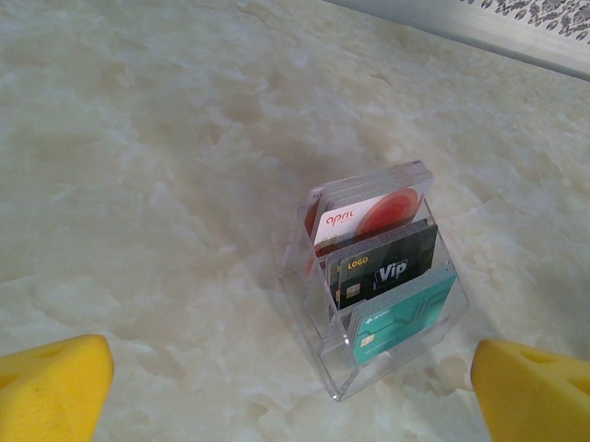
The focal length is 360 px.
1. Which is farther out, the point at (545, 396) or the point at (418, 362)? Answer in a sentence.
The more distant is the point at (418, 362).
2. What's the camera depth reading for the point at (175, 389) in mm? Tell me briefly.
Roughly 214 millimetres from the viewpoint.
3. What is the depth value of the point at (428, 317) in mm? Tell me briefly.
261 millimetres.
4. Find the distance between the point at (272, 60) and the camera. I need it in mm. Tell me briefly.
Looks like 365 millimetres.
5. Depth reading at the point at (305, 45) in mm? Answer in a sentence.
It's roughly 392 millimetres from the lens.
6. please estimate depth for the point at (567, 414)
I need it in mm. Answer in a sentence.
I'd estimate 64 millimetres.
7. Please compute the straight-line distance between the point at (272, 60) and the point at (305, 45). I need it in mm. Tell me briefly.
Estimated: 52 millimetres.
